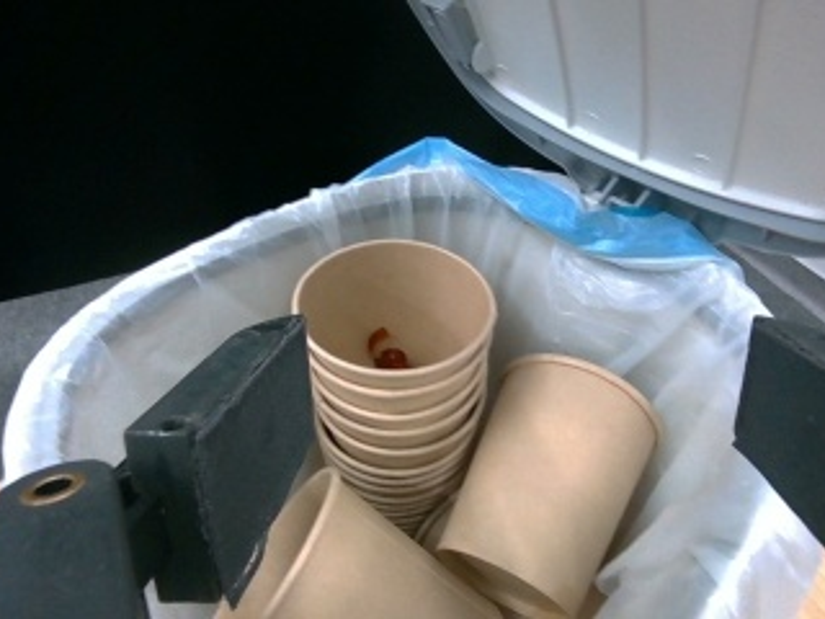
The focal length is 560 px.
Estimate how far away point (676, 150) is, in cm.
19.2
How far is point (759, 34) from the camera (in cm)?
13.9
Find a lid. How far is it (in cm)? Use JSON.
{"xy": [813, 119], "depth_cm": 14.6}
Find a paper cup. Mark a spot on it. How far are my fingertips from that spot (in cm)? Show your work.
Where the fingertips would meet: at (519, 342), depth ≈ 11.2 cm
Paper cup: at (571, 439), depth ≈ 20.5 cm
Ahead = object depth − fingertip depth = 20.5 − 11.2 = 9.3 cm
Right of the fingertips ≈ 2.6 cm
Down from the fingertips ≈ 4.1 cm
Distance = √(ahead² + right² + down²) = √(9.3² + 2.6² + 4.1²) = 10.5 cm
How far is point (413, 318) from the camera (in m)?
0.252
